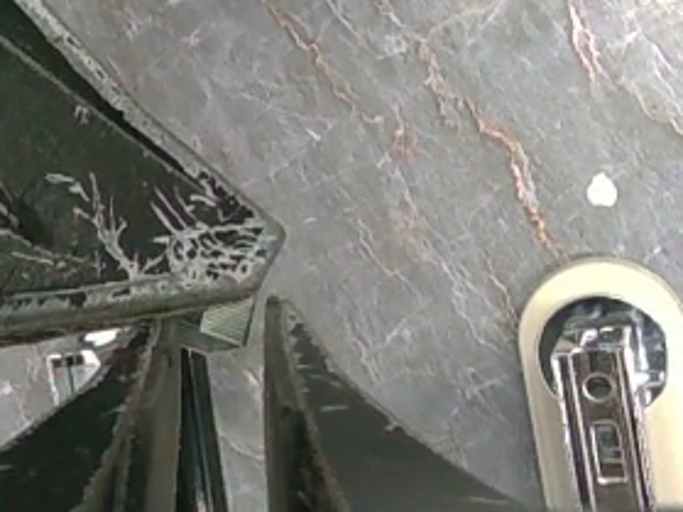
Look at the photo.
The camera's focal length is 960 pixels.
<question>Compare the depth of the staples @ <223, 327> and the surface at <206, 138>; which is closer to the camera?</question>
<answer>Pretty sure it's the staples @ <223, 327>.</answer>
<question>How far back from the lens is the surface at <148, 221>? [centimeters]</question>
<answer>Depth: 12.9 cm.</answer>
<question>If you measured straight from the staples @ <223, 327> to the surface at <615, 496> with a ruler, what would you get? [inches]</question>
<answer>Close to 4.0 in.</answer>
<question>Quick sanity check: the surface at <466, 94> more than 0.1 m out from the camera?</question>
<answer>yes</answer>
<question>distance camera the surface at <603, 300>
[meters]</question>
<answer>Depth: 0.223 m.</answer>
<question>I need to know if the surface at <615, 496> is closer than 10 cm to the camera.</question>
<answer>no</answer>
